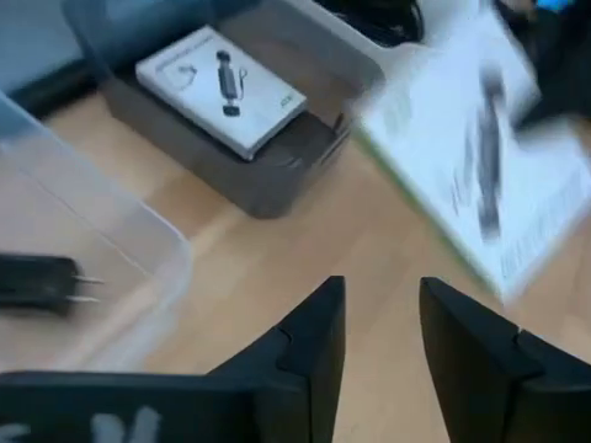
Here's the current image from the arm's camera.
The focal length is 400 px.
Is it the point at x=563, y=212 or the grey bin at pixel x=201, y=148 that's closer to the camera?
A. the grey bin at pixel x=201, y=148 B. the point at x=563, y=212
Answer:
B
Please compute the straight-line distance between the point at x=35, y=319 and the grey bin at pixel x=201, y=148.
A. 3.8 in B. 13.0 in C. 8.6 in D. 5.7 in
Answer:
D
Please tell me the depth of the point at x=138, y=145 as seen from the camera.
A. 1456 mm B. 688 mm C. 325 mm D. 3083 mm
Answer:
C
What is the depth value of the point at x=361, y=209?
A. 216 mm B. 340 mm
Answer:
B
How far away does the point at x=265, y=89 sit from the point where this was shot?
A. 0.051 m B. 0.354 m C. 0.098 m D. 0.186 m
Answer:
B
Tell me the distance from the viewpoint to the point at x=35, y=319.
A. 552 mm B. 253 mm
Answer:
B
